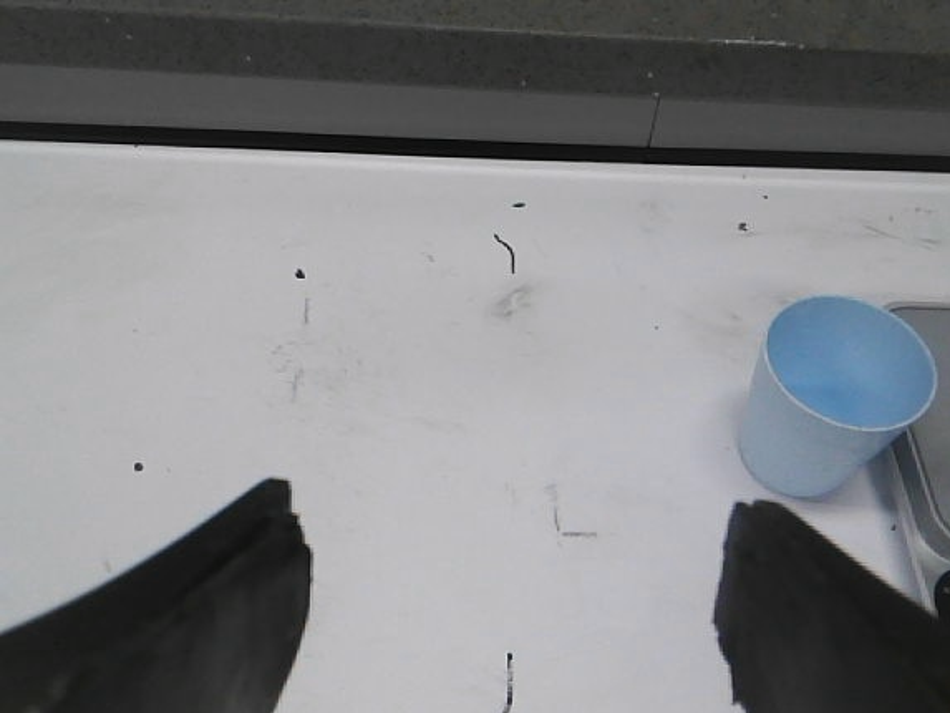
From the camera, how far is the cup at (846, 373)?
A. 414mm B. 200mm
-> A.
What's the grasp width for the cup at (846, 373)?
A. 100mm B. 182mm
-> A.
